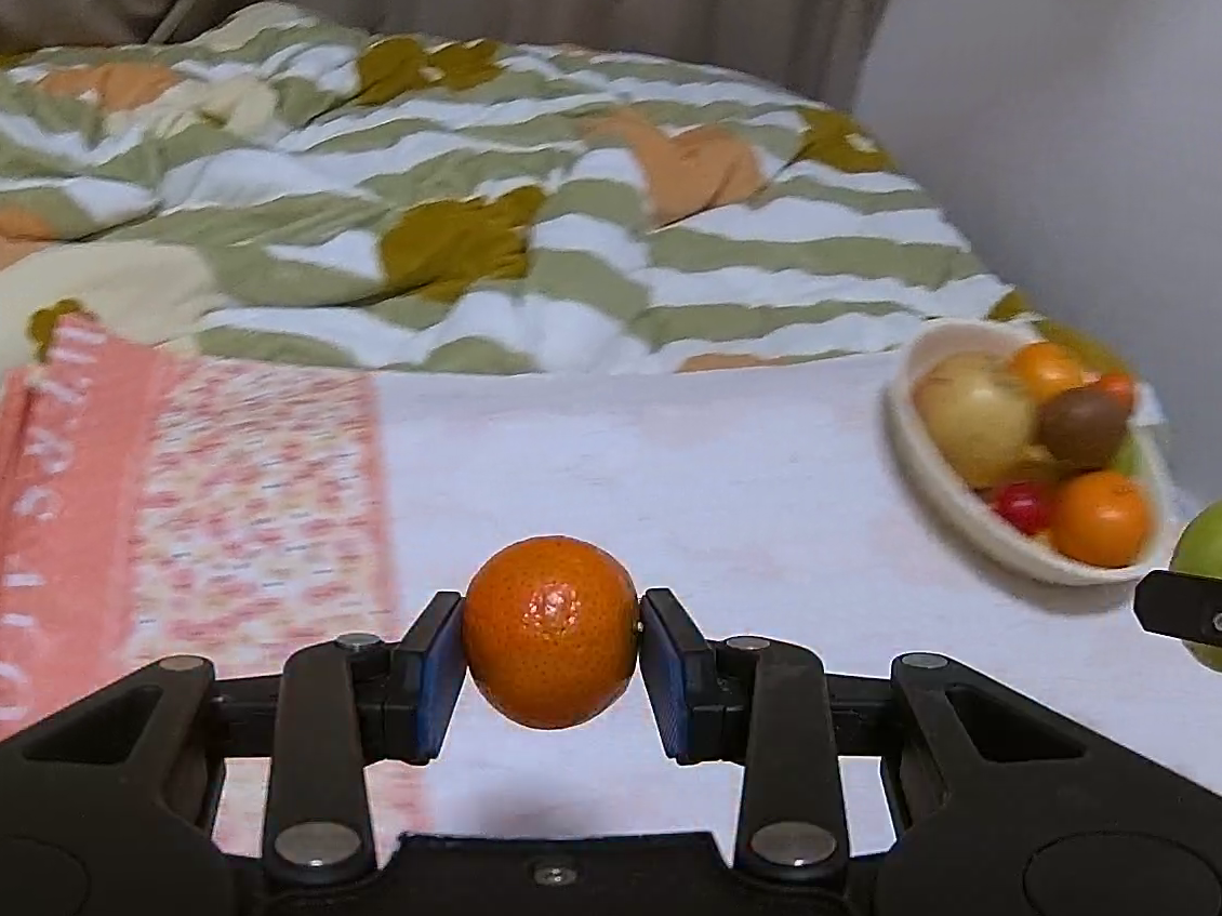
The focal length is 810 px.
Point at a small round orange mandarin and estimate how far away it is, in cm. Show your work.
Pixel: (552, 629)
Edges: (550, 536), (550, 730)
Apparent span = 730 - 536 = 194 px
Actual span ~ 3.5 cm
Depth = focal length * actual span / apparent span = 810 * 3.5 / 194 = 14.6 cm
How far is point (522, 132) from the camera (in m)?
0.973
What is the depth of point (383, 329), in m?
0.704
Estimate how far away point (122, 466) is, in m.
0.333
